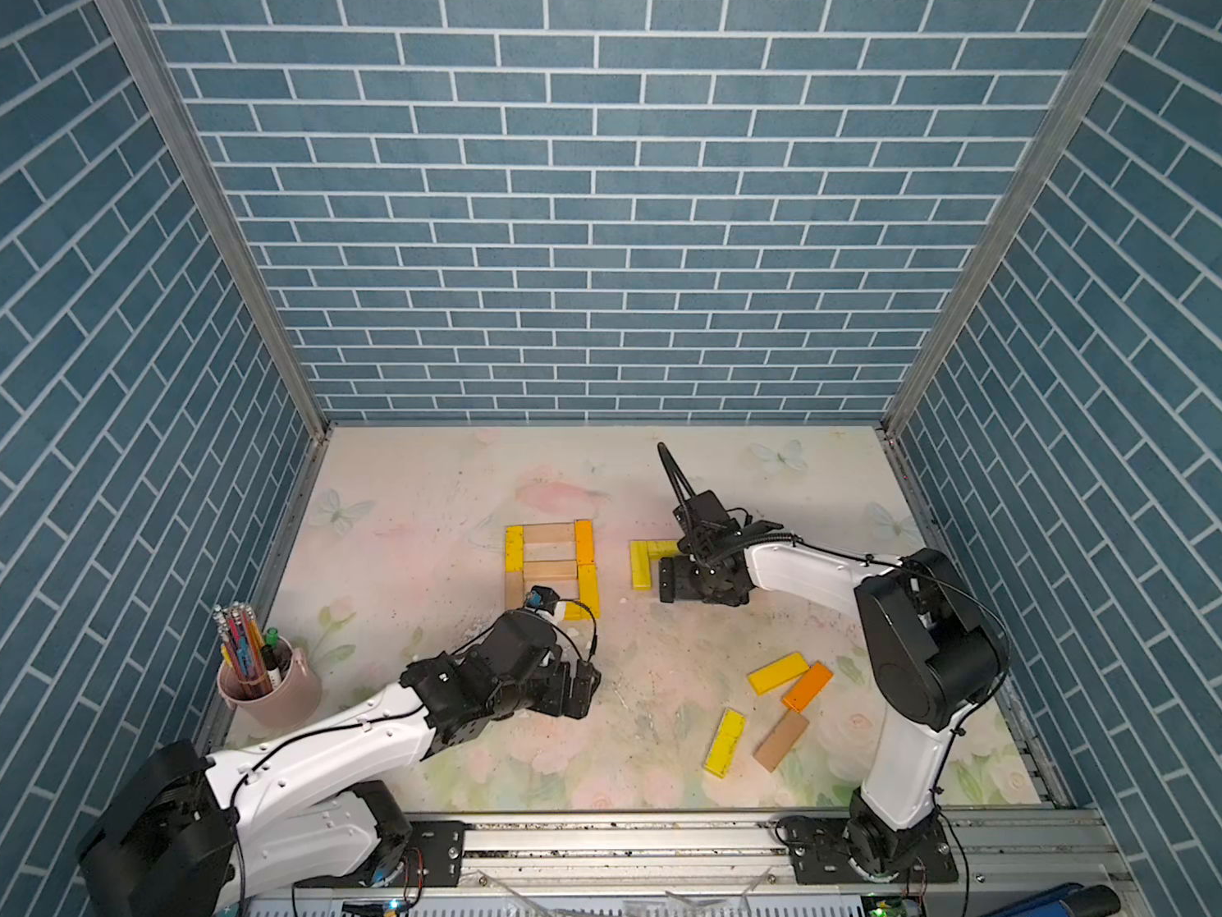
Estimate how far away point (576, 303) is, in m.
1.057
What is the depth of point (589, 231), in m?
0.955
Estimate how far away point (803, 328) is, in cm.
109.6
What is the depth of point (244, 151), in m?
0.861
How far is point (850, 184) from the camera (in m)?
0.901
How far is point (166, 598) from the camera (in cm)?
81.2
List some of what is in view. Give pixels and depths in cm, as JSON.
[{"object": "tan wooden block", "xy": [534, 534], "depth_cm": 105.6}, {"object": "yellow block", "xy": [720, 751], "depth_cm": 82.7}, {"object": "yellow block", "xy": [514, 536], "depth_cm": 105.2}, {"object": "tan wooden block diagonal", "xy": [532, 568], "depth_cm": 100.8}, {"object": "tan wooden block", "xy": [513, 581], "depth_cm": 99.6}, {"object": "yellow block", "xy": [588, 581], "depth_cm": 99.4}]
